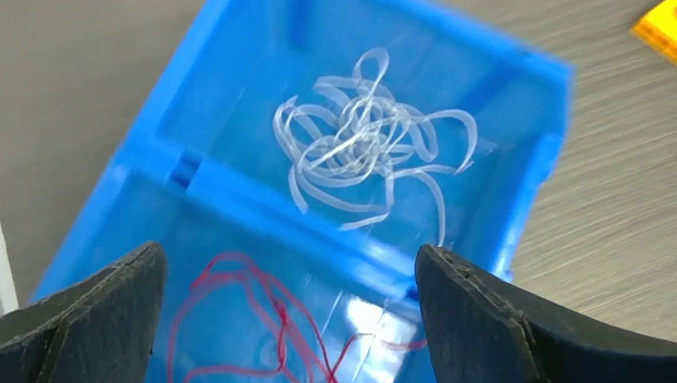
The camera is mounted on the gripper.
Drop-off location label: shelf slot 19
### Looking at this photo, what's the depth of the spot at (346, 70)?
36.5 cm

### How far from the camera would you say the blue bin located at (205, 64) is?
27.1 cm

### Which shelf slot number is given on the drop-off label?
The label gives shelf slot 19.

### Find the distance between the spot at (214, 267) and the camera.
33.7 cm

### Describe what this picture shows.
A gripper's two dark fingers reach over a blue divided container that has a tangle of white strands in one compartment and red strands in the other, on a grey-brown surface.

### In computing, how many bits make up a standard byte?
A standard byte is made up of eight bits.

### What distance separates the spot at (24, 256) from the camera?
32.8 cm

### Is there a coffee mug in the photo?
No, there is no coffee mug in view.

